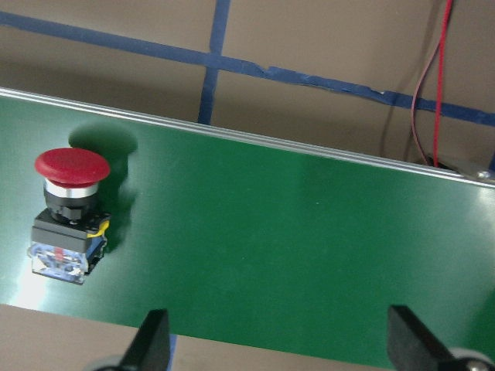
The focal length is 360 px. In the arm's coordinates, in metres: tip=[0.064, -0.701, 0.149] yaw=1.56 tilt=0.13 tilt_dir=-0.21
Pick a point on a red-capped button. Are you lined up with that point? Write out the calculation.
Red-capped button: pixel (71, 168)
Where the gripper would land: (270, 243)
Offset right in the picture ≈ -0.113 m
Offset up in the picture ≈ 0.058 m
Picture right, in the arm's axes = (cos(yaw), sin(yaw)) = (cos(1.56), sin(1.56)) = (0.011, 1.000)
Picture up, in the arm's axes = (-sin(yaw), cos(yaw)) = (-1.000, 0.011)
Move = offset right · picture right + offset up · picture up = -0.113 · (0.011, 1.000) + 0.058 · (-1.000, 0.011) = (-0.059, -0.112) m
Goal = tip + move = (0.064, -0.701) + (-0.059, -0.112) = (0.005, -0.813) m
Length of the move = √((-0.059)² + (-0.112)²) = 0.127 m
Lined up (within 0.02 m)? 0.127 ≥ 0.02, so no
